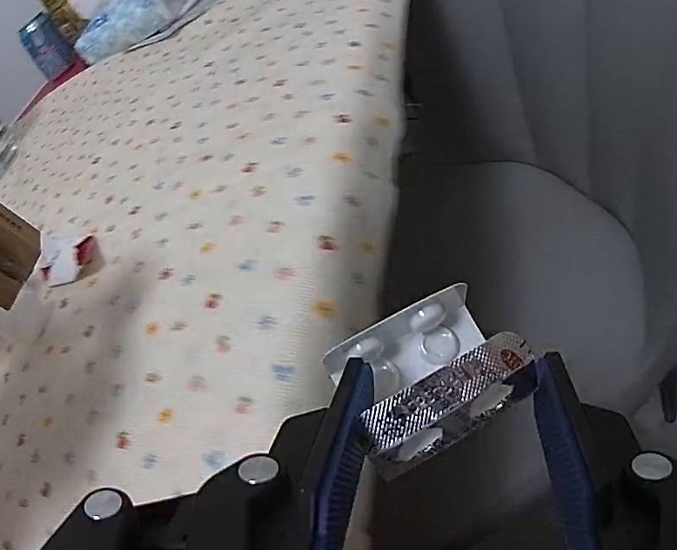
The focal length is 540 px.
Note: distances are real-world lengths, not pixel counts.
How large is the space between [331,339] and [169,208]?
0.482ft

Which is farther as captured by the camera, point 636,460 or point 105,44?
point 105,44

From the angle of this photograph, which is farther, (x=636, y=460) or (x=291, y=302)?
(x=291, y=302)

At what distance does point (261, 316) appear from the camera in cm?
21.3

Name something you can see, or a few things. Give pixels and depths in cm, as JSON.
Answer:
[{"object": "grey chair", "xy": [625, 27], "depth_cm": 35.8}, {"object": "empty blister pack", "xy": [442, 375], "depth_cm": 11.2}]

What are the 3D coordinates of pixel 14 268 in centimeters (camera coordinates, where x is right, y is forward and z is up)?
(-13.6, 19.2, 0.0)

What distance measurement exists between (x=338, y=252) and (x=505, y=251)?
35.9cm

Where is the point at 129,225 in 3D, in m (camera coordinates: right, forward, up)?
(-0.130, 0.310, 0.027)

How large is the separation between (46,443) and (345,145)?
218 mm

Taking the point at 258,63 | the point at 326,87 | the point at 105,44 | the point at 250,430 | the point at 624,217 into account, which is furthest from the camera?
the point at 105,44

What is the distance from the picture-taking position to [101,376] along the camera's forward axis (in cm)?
23.8

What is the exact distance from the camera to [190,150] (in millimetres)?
334

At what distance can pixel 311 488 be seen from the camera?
3.18 inches

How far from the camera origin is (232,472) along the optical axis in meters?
0.08

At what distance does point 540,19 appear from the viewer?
0.46 m

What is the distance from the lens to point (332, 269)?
22.6 centimetres

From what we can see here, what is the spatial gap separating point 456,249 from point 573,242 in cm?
12.9

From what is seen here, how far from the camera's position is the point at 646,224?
1.375 feet
